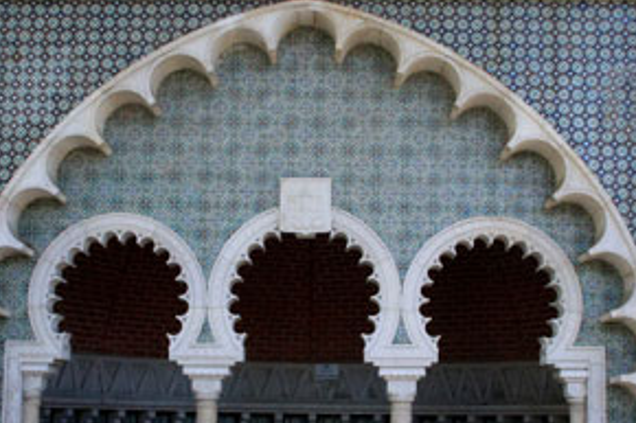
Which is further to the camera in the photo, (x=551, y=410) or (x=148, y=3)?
(x=551, y=410)

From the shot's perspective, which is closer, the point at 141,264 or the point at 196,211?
the point at 196,211

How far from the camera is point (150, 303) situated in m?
12.9

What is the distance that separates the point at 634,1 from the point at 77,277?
18.0 feet

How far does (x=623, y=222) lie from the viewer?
9.81m

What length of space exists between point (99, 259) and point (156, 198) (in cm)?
229

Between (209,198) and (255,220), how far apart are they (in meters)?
0.41

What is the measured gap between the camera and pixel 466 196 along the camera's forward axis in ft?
33.1

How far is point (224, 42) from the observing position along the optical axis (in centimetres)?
1013

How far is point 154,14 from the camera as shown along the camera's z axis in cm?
1011

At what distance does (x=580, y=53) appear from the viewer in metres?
10.1

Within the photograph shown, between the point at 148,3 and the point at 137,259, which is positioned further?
the point at 137,259

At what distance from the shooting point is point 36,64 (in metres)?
10.1

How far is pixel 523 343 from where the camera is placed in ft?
41.2

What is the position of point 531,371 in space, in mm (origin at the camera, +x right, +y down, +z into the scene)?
(2058, 1543, 12602)

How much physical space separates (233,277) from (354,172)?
1236 millimetres

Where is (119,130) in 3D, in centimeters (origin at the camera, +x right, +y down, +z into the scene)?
(-155, -63, 1019)

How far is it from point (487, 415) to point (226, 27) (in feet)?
16.2

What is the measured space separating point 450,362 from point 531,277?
1435mm

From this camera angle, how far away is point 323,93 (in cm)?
1025

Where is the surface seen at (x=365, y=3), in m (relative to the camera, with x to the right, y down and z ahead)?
(0.36, -1.60, 10.08)
